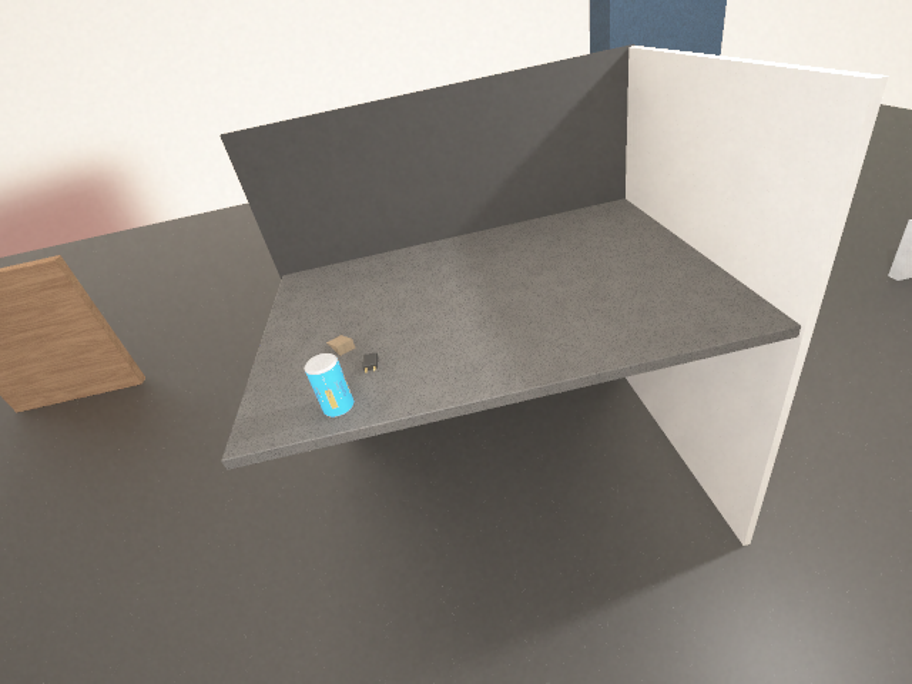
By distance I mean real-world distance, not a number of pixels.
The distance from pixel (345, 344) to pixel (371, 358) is 97mm.
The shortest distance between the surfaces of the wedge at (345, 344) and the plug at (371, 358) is 66mm.
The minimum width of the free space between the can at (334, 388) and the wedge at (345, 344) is 159mm.
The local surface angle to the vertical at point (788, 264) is 0°.
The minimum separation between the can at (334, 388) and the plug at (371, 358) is 73mm.
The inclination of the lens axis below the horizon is 35°.
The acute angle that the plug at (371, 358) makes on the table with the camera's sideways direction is 83°.
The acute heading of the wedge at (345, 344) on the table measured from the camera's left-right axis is 54°.
